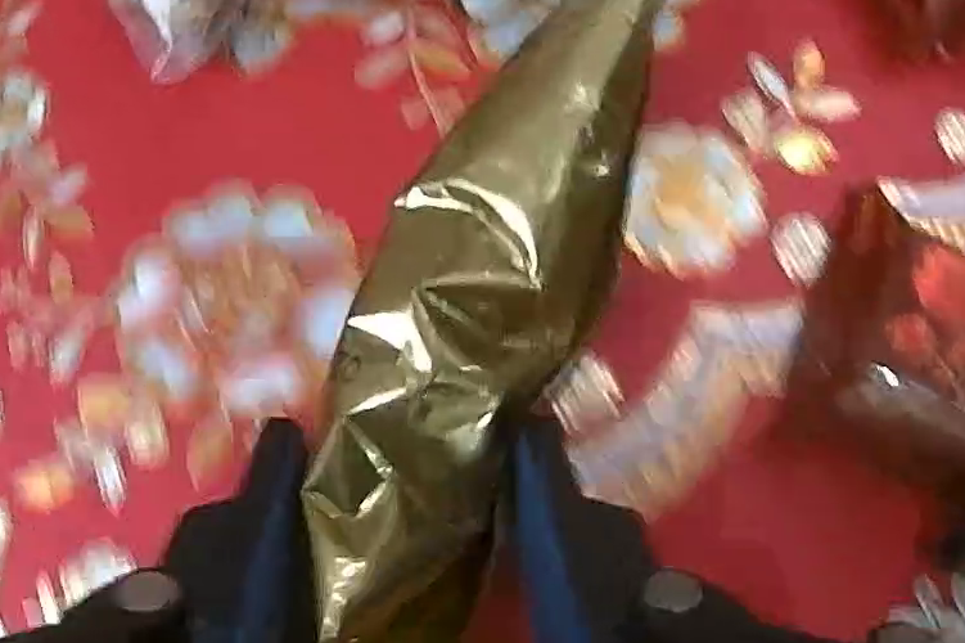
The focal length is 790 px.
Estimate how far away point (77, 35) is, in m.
0.18
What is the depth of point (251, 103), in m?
0.16
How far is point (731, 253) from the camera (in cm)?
13.8
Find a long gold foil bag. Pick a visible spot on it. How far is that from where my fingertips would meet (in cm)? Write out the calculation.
Where the fingertips would meet: at (402, 444), depth ≈ 13.1 cm
Long gold foil bag: at (482, 279), depth ≈ 10.9 cm
Ahead = object depth - fingertip depth = 10.9 - 13.1 = -2.2 cm
Right of the fingertips ≈ 1.1 cm
Down from the fingertips ≈ -2.9 cm
Total distance = √(ahead² + right² + down²) = √((-2.2)² + 1.1² + (-2.9)²) = 3.8 cm
